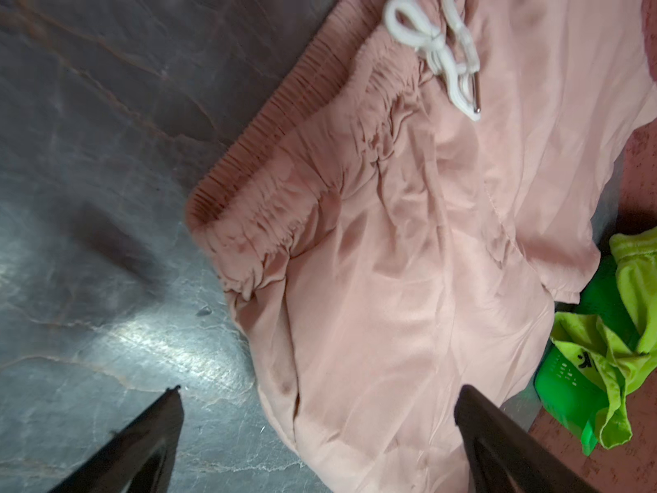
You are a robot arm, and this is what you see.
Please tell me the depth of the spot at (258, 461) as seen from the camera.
approximately 18.1 cm

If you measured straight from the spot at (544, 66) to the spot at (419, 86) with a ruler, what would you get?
approximately 12.7 cm

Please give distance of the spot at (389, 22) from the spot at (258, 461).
approximately 24.7 cm

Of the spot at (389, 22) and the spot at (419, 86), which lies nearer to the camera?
the spot at (389, 22)

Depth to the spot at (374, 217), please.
approximately 15.2 cm

